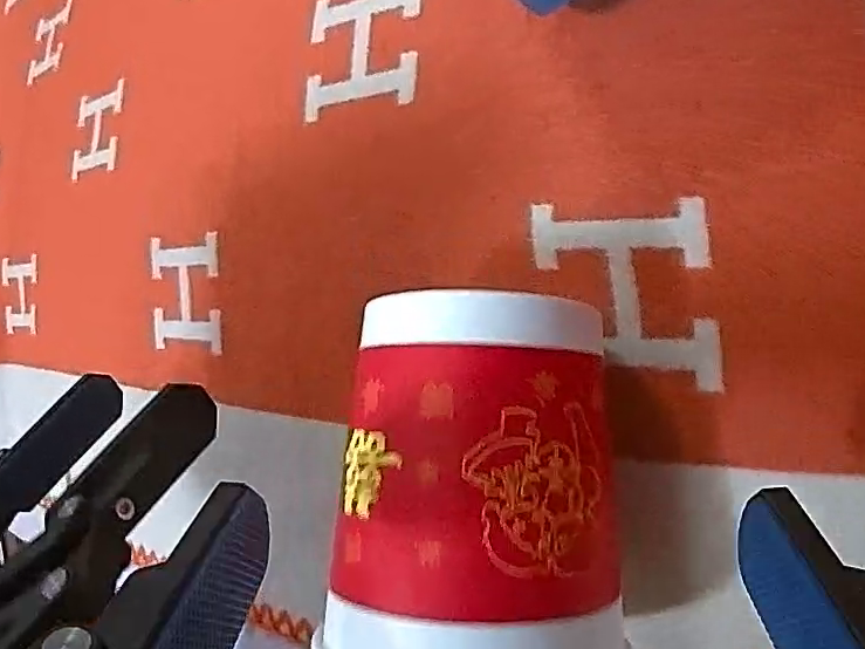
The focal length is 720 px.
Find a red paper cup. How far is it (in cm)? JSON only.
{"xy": [472, 592], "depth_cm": 12.8}
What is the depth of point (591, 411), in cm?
15.0
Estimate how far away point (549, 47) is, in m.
0.191
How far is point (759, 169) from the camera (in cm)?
16.2
